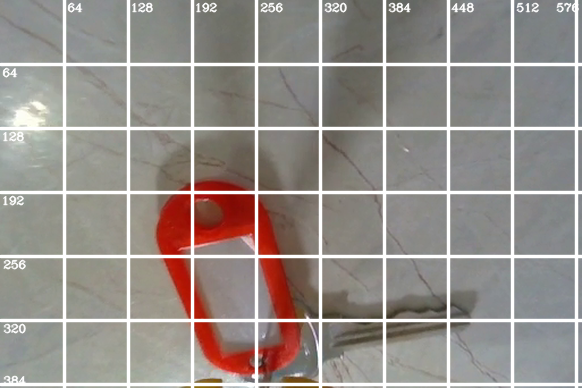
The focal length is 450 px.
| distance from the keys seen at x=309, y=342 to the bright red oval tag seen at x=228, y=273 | 2.7 cm. |
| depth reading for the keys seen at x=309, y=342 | 10.3 cm. |
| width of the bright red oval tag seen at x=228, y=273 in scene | 2.2 cm. |
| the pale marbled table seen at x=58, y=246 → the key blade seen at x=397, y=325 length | 7.4 cm. |
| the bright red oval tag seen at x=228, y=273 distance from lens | 9.2 cm. |
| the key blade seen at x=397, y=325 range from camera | 9.9 cm. |
